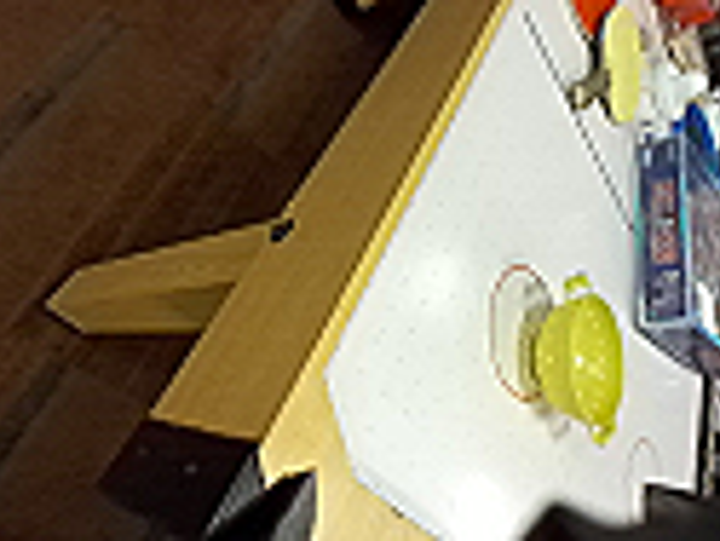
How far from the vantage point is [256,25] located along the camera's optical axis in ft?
4.218

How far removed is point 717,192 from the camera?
779 millimetres

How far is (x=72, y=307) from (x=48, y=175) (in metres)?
0.288

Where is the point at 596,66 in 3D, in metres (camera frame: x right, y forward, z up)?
(0.308, 0.667, 0.267)

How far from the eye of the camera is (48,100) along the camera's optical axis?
3.160ft

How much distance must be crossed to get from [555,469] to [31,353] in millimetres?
842

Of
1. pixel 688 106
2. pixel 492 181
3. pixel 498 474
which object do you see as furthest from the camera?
pixel 688 106

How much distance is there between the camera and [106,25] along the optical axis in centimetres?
104.6

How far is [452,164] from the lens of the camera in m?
0.438

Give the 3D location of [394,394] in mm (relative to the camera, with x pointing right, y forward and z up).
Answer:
(24, 360, -86)

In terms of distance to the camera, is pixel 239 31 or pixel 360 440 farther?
pixel 239 31

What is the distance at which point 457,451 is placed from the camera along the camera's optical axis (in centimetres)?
39.9

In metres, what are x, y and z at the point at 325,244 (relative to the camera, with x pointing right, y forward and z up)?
(-0.024, 0.374, 0.018)

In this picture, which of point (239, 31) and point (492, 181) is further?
point (239, 31)

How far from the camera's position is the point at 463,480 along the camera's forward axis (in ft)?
1.318

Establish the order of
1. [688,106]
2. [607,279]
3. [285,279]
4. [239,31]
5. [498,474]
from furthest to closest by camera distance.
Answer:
1. [239,31]
2. [688,106]
3. [607,279]
4. [498,474]
5. [285,279]

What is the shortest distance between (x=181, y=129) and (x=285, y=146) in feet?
0.855

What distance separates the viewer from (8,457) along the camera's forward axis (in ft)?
2.838

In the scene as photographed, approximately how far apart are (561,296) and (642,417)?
0.862 feet

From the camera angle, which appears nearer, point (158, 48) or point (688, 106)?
point (688, 106)

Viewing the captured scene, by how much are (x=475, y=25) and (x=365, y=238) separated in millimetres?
267

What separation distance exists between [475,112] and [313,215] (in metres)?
0.180

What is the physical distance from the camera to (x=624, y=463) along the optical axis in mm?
619
